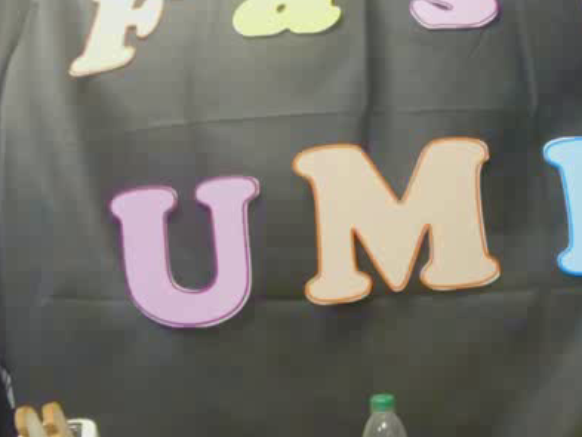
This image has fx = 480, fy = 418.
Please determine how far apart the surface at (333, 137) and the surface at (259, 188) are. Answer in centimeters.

17.1 cm.

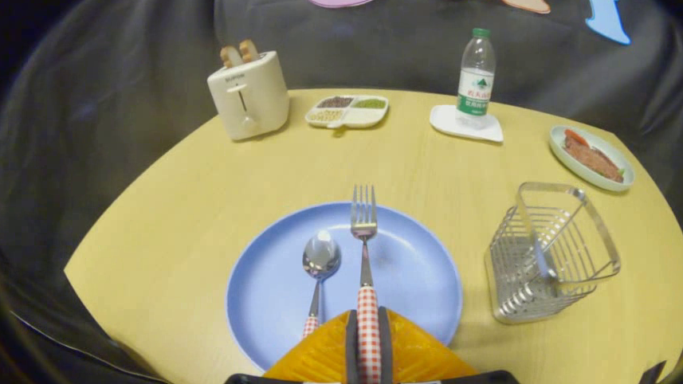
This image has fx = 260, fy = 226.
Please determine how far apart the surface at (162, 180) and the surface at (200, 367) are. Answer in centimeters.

40.1 cm.

